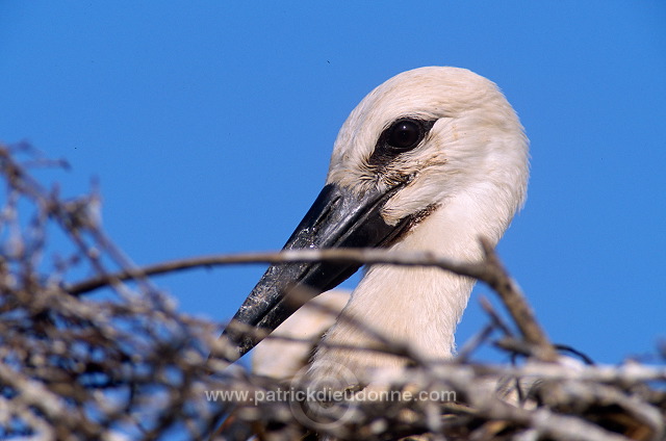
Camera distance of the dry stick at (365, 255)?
70.9 cm

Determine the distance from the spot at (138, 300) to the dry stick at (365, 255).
13.3 cm

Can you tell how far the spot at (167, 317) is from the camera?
72.6 cm

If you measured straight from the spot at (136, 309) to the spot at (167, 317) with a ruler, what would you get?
1.8 cm

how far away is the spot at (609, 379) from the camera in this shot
70.4 cm

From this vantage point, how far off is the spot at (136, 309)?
73.0 cm

